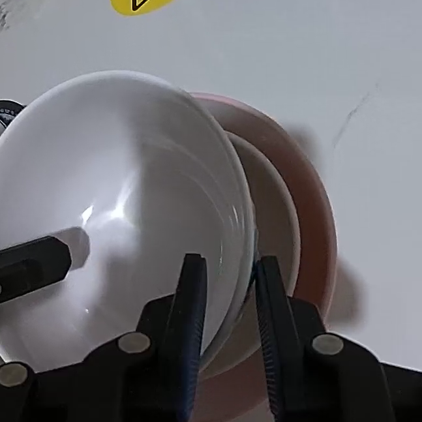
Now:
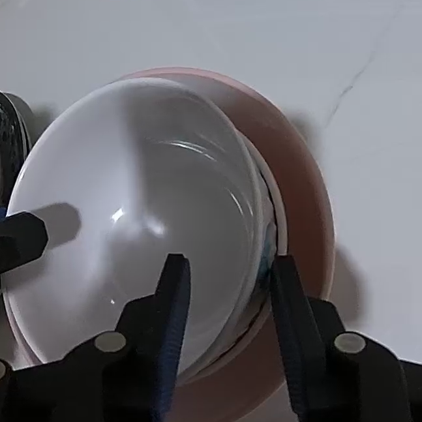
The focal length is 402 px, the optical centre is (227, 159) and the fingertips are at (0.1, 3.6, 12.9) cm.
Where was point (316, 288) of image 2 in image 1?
[316, 294]
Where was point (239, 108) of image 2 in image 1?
[252, 133]
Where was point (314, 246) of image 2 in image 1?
[315, 258]
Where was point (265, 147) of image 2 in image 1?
[275, 169]
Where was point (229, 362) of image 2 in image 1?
[239, 360]
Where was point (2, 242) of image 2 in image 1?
[27, 265]
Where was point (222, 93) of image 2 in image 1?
[231, 114]
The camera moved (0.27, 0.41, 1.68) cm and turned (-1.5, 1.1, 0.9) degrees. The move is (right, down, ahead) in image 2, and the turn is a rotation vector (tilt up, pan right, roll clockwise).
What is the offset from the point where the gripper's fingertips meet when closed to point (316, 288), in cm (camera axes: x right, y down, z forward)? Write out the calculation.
Same point in image 1: (316, 294)
Lens distortion: too large to triangulate
Depth by eye: about 12.3 cm
Right of the camera: about 2.9 cm
Down from the camera: about 4.1 cm
From the fingertips = (right, down, depth) - fingertips = (2.9, 4.1, 12.3) - (0.1, 3.6, 12.9) = (2.8, 0.5, -0.6) cm
Would closing now pinch that exact spot? maybe
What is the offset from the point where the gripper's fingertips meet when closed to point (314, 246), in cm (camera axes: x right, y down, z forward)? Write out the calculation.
Same point in image 1: (315, 258)
Lens distortion: small
Corrected for the turn = (315, 258) rotated by (1.5, -1.1, -0.9) degrees = (308, 245)
Shift in x = 308 - 314 = -6 px, too small to triangulate
Depth by eye: about 12.6 cm
Right of the camera = (x - centre x) * depth / focal length = (314 - 227) * 12.6 / 402 = 2.7 cm
Down from the camera = (y - centre y) * depth / focal length = (246 - 159) * 12.6 / 402 = 2.7 cm
From the fingertips = (right, down, depth) - fingertips = (2.7, 2.7, 12.6) - (0.1, 3.6, 12.9) = (2.6, -0.9, -0.3) cm
Would closing now pinch that exact spot? maybe
